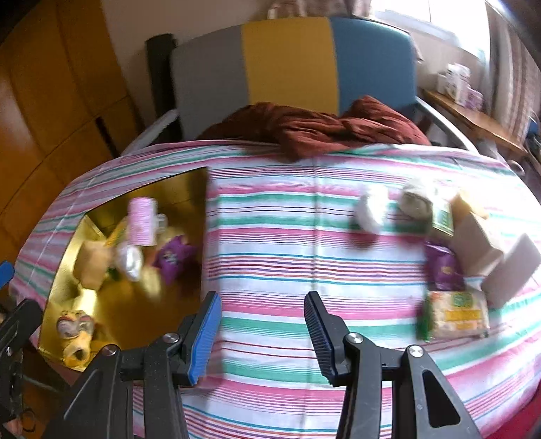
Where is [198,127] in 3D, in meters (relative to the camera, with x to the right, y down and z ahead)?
(-0.349, -0.462, 0.958)

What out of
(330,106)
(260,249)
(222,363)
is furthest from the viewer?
(330,106)

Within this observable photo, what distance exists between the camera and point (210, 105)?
0.89 metres

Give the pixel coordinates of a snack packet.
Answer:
(457,315)

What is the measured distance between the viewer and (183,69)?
789 mm

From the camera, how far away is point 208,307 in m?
0.10

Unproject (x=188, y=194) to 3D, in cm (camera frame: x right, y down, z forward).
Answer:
(-12.9, -4.1, 32.3)

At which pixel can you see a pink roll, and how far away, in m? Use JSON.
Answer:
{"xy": [142, 222], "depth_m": 0.248}

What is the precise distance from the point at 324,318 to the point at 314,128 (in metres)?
0.36

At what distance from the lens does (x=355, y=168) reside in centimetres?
34.5

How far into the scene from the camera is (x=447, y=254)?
7.34 inches

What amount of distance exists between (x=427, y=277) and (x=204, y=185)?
0.33 meters

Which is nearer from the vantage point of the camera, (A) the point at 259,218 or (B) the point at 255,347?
(B) the point at 255,347

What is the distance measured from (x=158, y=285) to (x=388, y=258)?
11.03 inches

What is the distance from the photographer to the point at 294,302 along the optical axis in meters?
0.20

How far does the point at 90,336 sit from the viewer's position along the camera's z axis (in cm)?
16.4

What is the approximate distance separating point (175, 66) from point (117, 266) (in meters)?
1.02

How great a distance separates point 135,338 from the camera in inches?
7.38

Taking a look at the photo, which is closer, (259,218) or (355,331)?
(355,331)

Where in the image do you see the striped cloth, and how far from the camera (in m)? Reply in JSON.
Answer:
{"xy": [285, 239], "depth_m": 0.258}
